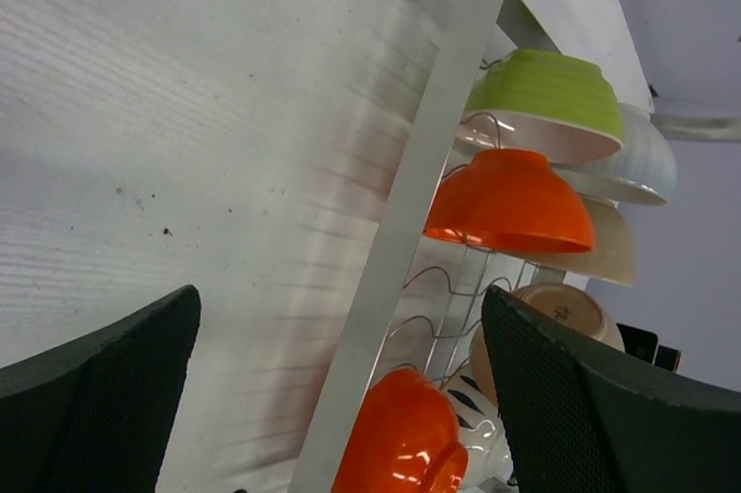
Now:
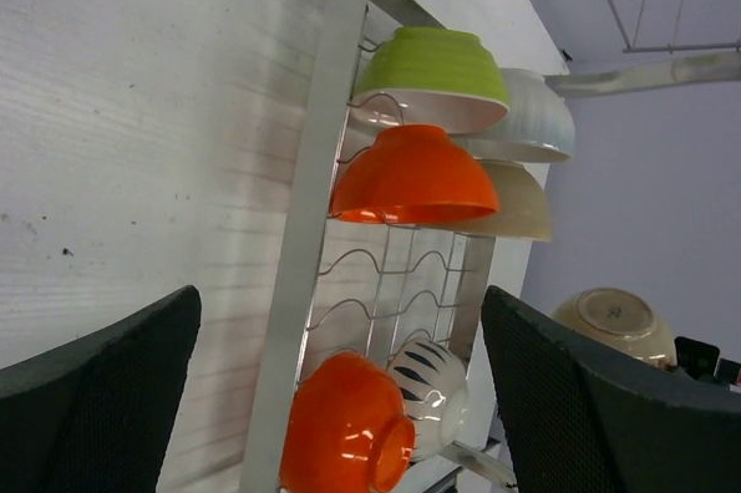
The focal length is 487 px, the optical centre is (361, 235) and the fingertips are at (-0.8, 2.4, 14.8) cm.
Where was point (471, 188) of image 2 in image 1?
[570, 222]
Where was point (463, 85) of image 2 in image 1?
[580, 116]
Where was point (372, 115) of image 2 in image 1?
[471, 133]
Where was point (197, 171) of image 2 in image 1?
[295, 167]
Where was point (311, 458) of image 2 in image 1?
[362, 471]
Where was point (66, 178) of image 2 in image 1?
[178, 159]
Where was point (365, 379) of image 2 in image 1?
[424, 398]
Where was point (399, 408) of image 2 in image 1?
[455, 435]
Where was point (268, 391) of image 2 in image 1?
[334, 397]
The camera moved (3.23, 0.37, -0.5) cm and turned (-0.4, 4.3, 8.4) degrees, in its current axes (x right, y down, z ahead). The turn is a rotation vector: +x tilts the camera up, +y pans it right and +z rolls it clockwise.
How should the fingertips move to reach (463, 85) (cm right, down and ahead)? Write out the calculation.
Same point in image 1: (580, 116)
Lens distortion: small
Corrected for the turn = (580, 116) rotated by (0.4, -4.3, -8.4) degrees = (519, 89)
Disparity in x = 519 - 463 = 56 px
Pixels from centre = 519 - 361 = 158 px
Depth = (focal length · move right - pixels from centre · move ahead) / disparity = (487 · 3.23 - 158 · (-0.5)) / 56 = (1573.01 - (-79)) / 56 = 1652.01 / 56 = 29.5 cm
Right of the camera = (x - centre x) · depth / focal length = (463 - 361) · 29.5 / 487 = 6.2 cm
Down from the camera = (y - centre y) · depth / focal length = (85 - 235) · 29.5 / 487 = -9.1 cm
Offset = (right, down, depth) - fingertips = (6.2, -9.1, 29.5) - (-0.8, 2.4, 14.8) = (7.0, -11.5, 14.7) cm
Between the fingers? no
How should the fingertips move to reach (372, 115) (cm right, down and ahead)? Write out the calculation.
Same point in image 1: (471, 133)
Lens distortion: small
Corrected for the turn = (471, 133) rotated by (0.4, -4.3, -8.4) degrees = (417, 119)
Disparity in x = 417 - 372 = 45 px
Pixels from centre = 417 - 361 = 56 px
Depth = (focal length · move right - pixels from centre · move ahead) / disparity = (487 · 3.23 - 56 · (-0.5)) / 45 = (1573.01 - (-28)) / 45 = 1601.01 / 45 = 35.6 cm
Right of the camera = (x - centre x) · depth / focal length = (372 - 361) · 35.6 / 487 = 0.8 cm
Down from the camera = (y - centre y) · depth / focal length = (115 - 235) · 35.6 / 487 = -8.8 cm
Offset = (right, down, depth) - fingertips = (0.8, -8.8, 35.6) - (-0.8, 2.4, 14.8) = (1.6, -11.2, 20.8) cm
Between the fingers? no
